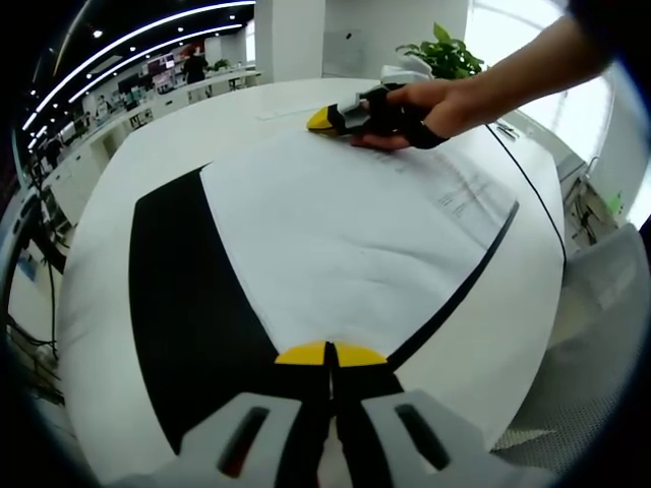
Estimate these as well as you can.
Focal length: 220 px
Query: Checking: how far is pixel 252,191 from my camera right now?
Result: 21.1 centimeters
Query: dist pixel 419,120 to pixel 243,248?
Result: 23.4 centimeters
Query: Compute the norm of the vector from pixel 145,222 to pixel 465,250.
Result: 33.9 centimeters
Query: Tell me the distance between the camera and pixel 145,222.
Result: 18.4 centimeters
Query: How far would I have to move to get from pixel 252,191 to pixel 286,342 in a straight line?
Result: 15.7 centimeters
Query: How far away from the viewer does pixel 235,246 sit?
Result: 16.5 centimeters
Query: Find the depth of pixel 465,250.
Result: 16.3 centimeters
